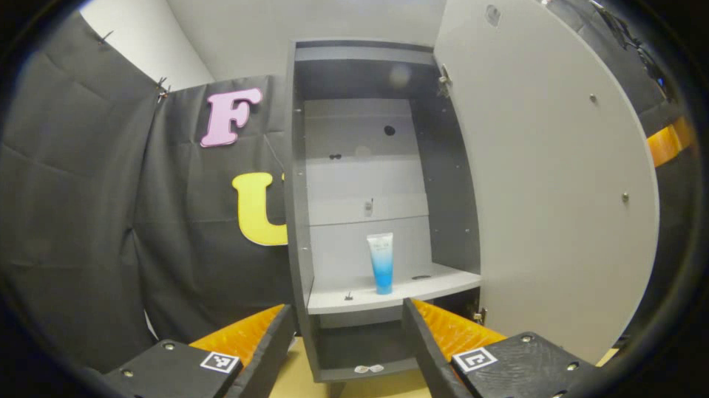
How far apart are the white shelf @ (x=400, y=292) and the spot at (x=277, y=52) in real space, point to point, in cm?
265.8cm

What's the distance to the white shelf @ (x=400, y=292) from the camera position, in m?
It's about 0.426m away.

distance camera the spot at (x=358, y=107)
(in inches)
The spot at (x=358, y=107) sits about 30.0in away.

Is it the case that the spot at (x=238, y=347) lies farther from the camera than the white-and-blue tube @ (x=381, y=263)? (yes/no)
no

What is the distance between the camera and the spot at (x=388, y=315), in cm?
Somewhere near 62.9cm.

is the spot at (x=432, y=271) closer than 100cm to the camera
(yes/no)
yes

